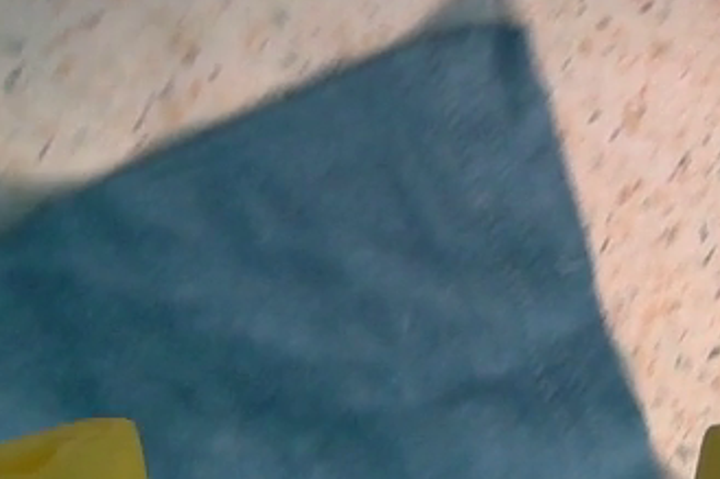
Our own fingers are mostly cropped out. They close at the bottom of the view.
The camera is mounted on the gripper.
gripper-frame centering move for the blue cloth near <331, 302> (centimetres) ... left 1.7 and down 2.7
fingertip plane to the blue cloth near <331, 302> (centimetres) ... 6.5
